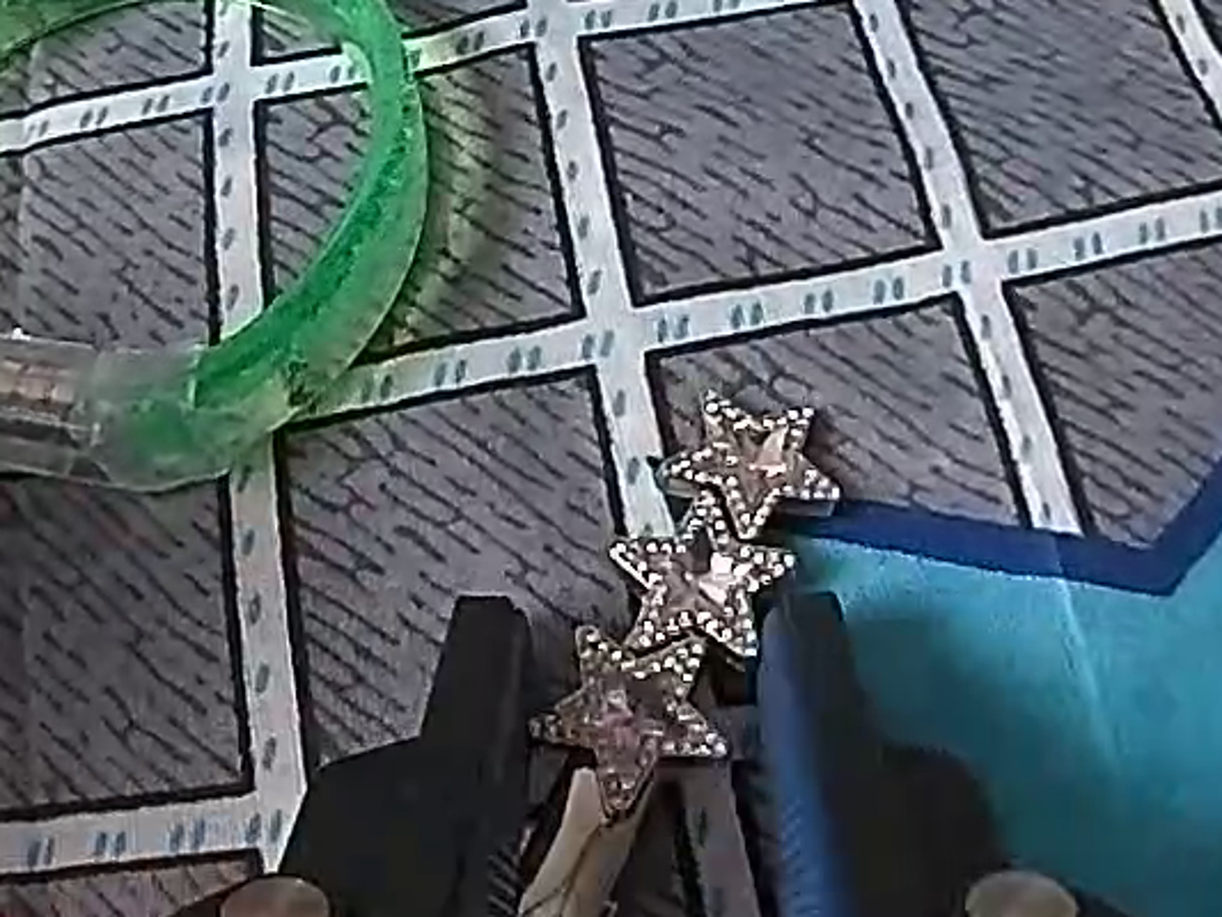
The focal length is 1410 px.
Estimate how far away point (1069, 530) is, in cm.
13.4
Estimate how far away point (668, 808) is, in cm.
12.2
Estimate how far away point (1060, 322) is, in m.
0.146
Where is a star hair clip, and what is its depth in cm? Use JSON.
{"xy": [627, 709], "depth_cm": 12.5}
